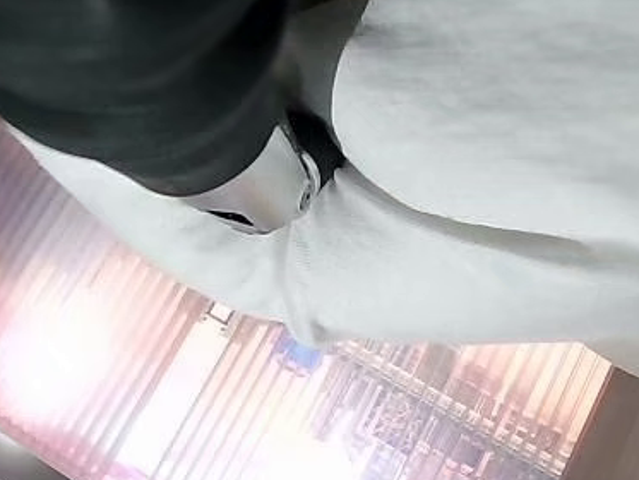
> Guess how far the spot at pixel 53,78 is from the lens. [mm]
Depth: 104 mm.
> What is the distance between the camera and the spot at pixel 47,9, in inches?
It's about 3.6 in away.
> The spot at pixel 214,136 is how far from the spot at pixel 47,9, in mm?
Just about 45 mm.
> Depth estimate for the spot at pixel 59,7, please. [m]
Close to 0.091 m.
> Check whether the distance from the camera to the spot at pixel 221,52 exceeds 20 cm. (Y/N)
N
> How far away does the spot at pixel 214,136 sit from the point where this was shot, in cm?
Estimated at 12.8 cm.
